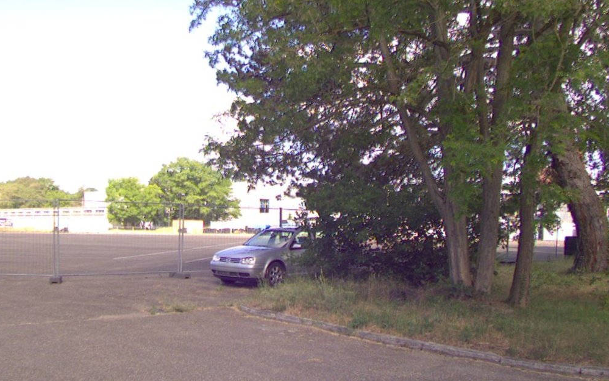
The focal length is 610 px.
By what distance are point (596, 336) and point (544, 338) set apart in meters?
0.56

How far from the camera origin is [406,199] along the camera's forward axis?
13.6 m

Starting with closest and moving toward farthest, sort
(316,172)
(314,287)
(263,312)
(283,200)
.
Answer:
(263,312) < (314,287) < (283,200) < (316,172)

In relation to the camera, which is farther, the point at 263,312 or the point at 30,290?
the point at 30,290

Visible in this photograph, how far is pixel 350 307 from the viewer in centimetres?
962

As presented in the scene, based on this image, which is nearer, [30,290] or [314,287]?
[314,287]

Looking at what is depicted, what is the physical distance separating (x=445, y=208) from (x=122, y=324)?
19.2 feet

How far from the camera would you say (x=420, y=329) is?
27.4 feet

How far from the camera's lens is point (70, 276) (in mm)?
15110

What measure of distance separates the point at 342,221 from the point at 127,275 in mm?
6765

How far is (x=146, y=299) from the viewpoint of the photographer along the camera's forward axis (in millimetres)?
11421

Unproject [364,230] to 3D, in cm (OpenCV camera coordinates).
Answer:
(102, 68, 1103)

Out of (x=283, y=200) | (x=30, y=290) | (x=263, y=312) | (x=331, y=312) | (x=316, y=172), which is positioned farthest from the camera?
(x=316, y=172)

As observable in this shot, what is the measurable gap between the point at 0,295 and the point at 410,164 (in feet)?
29.9

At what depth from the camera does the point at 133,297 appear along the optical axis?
11792 mm

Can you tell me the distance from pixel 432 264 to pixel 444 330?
175 inches

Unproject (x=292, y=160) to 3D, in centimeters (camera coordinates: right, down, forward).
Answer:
(-39, -89, 1880)

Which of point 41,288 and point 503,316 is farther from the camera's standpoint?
point 41,288

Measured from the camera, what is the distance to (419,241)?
11.7 metres

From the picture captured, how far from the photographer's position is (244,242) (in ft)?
51.7

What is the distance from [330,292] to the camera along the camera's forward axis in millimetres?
9986

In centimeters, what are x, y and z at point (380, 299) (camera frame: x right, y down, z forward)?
(124, 177, 1048)

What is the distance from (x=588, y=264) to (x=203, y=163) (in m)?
11.7
